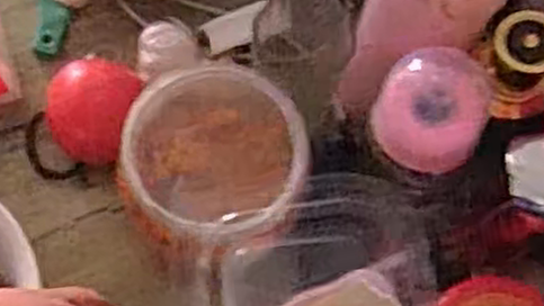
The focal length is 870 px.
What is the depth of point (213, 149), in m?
0.468
